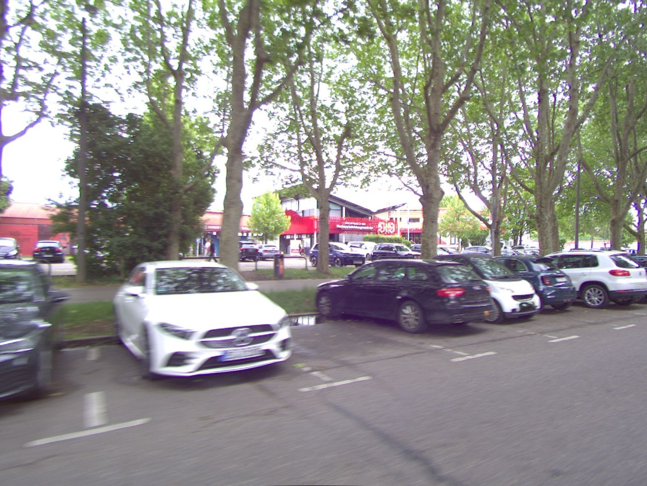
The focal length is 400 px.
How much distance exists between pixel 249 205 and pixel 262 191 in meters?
1.94

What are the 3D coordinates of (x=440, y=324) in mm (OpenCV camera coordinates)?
(2484, 1670, 8504)

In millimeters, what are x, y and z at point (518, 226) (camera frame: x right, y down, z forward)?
(29959, -2476, 61601)

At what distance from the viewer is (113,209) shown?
47.9ft

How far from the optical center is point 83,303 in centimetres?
948

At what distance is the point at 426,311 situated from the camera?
7.53m

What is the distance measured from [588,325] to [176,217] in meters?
13.8

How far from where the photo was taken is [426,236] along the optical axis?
1400 centimetres

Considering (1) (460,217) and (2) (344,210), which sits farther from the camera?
(1) (460,217)

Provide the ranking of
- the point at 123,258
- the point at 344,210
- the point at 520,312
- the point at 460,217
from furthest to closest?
the point at 460,217 > the point at 344,210 > the point at 123,258 > the point at 520,312

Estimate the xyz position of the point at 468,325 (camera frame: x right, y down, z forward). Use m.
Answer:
(3.04, 1.67, 8.38)

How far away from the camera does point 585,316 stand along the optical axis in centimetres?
948

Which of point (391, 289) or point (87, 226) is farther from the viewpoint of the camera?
point (87, 226)

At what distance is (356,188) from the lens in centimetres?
2833

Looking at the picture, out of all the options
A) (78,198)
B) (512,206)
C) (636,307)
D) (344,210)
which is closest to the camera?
(636,307)

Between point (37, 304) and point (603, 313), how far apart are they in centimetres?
1176

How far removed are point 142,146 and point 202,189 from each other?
333cm

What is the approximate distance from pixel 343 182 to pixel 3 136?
54.3 ft

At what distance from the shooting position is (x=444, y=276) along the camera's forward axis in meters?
8.96

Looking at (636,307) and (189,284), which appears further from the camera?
(636,307)

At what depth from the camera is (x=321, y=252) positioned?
19824mm

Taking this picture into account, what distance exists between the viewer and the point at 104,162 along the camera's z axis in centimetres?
1433

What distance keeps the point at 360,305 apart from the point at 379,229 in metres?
42.8
